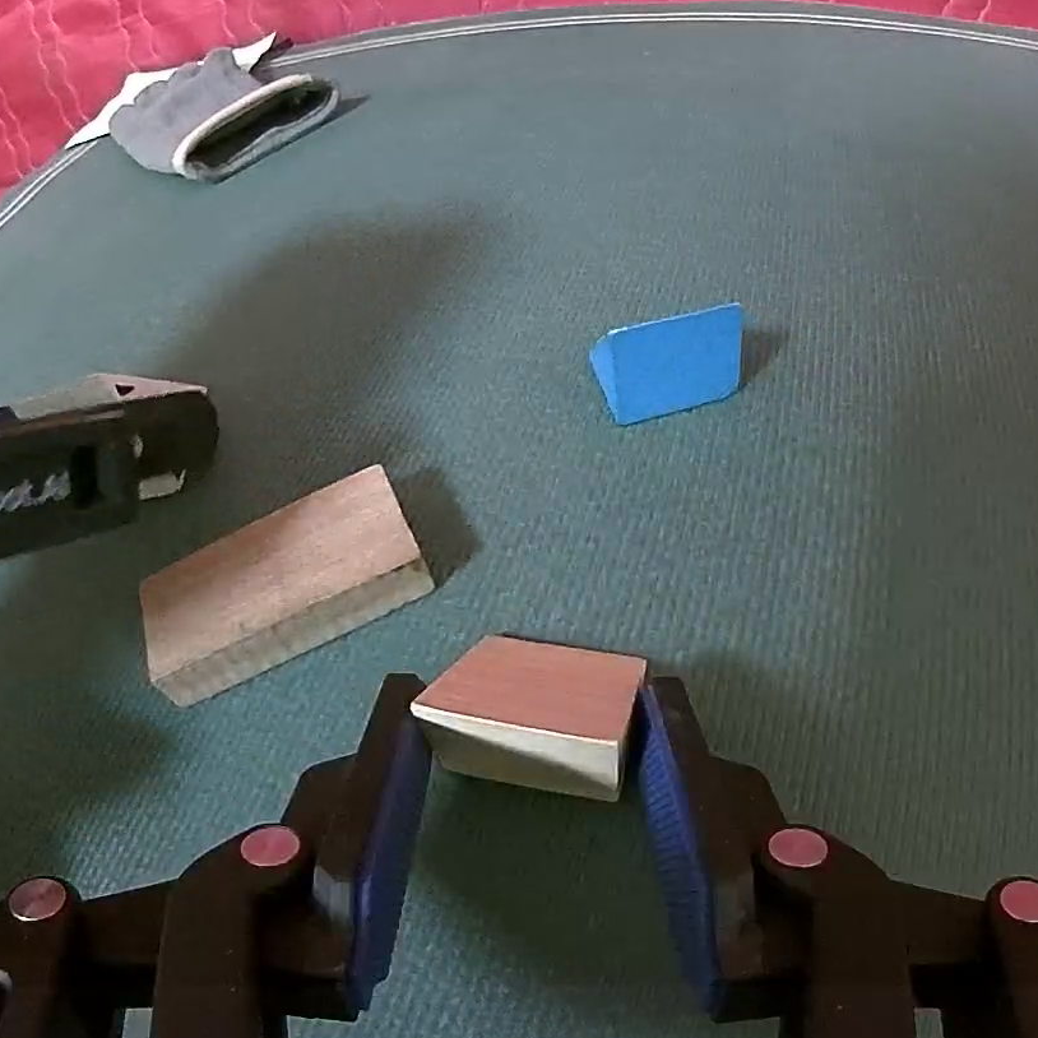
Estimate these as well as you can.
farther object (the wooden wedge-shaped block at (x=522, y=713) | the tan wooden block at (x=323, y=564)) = The tan wooden block.
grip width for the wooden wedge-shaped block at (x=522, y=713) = 3.1 centimetres.
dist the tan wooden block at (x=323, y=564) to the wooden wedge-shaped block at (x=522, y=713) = 5.5 centimetres.
